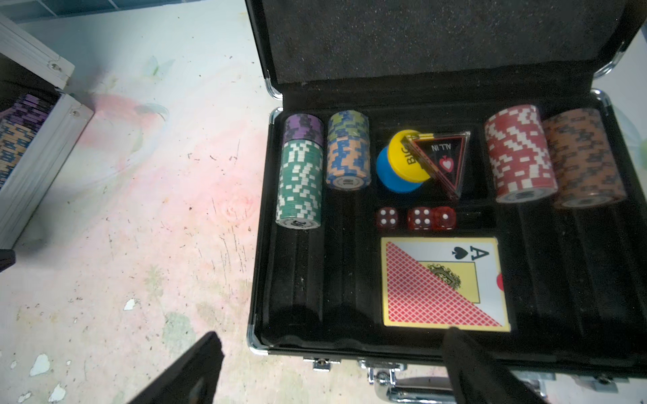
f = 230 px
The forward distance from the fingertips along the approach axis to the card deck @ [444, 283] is 7 centimeters.
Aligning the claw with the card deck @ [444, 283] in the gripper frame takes 9 centimeters to the right and 4 centimeters down.
